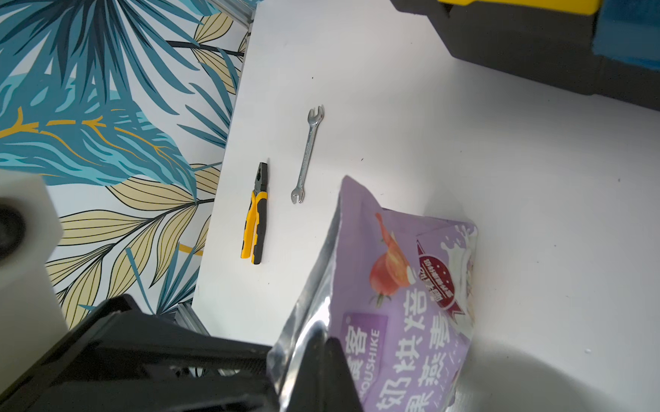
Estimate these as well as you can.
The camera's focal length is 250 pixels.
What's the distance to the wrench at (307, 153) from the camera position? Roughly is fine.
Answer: 41 cm
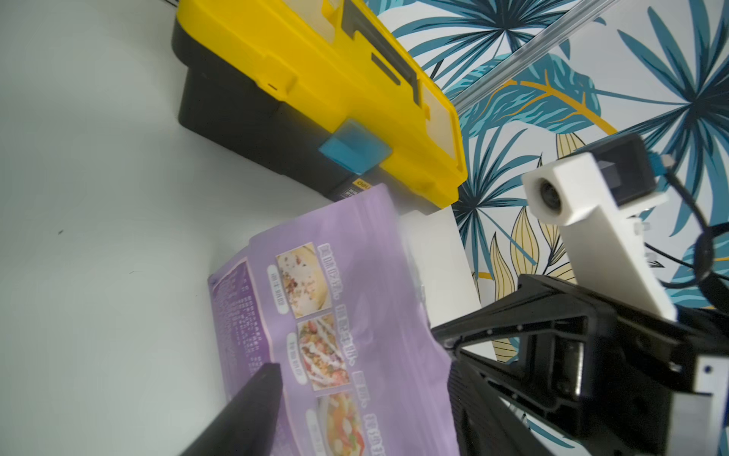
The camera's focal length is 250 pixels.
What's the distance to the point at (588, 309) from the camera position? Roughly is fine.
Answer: 13 cm
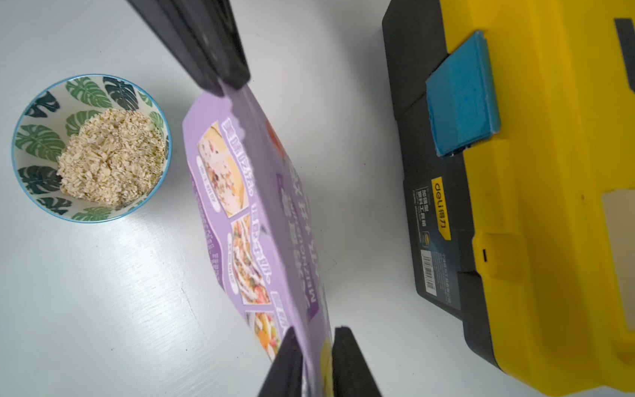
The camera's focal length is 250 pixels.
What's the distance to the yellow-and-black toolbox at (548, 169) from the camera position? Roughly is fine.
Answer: 14 cm
